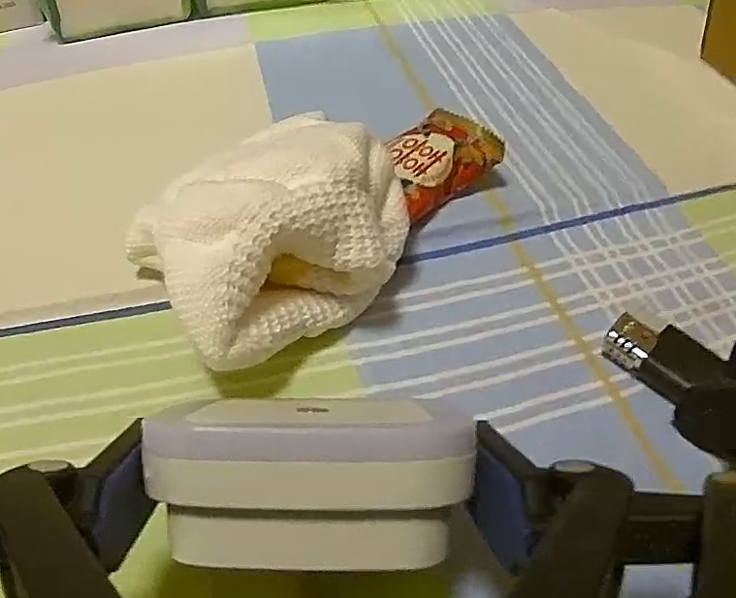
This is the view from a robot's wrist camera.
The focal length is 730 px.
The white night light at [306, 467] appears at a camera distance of 120 millimetres.
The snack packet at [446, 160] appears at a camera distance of 256 millimetres.
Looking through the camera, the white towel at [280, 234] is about 191 millimetres away.
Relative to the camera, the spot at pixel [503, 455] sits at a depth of 122 millimetres.
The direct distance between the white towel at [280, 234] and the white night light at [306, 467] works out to 86 millimetres.
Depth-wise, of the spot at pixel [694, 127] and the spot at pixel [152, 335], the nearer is the spot at pixel [152, 335].
